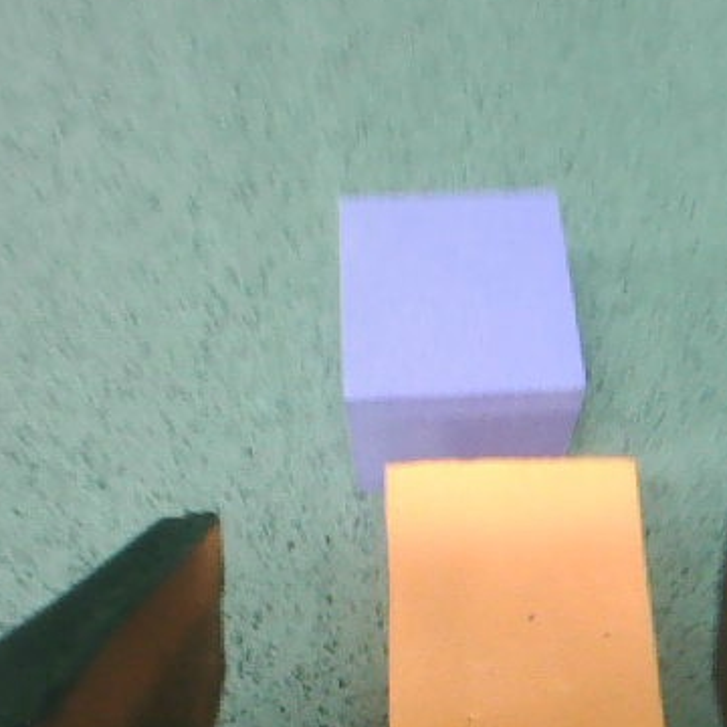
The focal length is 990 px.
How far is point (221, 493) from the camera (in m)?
0.288
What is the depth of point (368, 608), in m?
0.273
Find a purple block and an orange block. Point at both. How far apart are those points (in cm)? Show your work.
Purple block: at (459, 328), depth ≈ 24.8 cm
Orange block: at (522, 631), depth ≈ 21.2 cm
Gap in the image plane ≈ 6.7 cm
Depth gap = 24.8 - 21.2 = 3.6 cm
Total distance = sqrt(gap in the image plane^2 + depth gap^2) = sqrt(6.7^2 + 3.6^2) = 7.6 cm
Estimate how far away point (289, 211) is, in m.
0.340
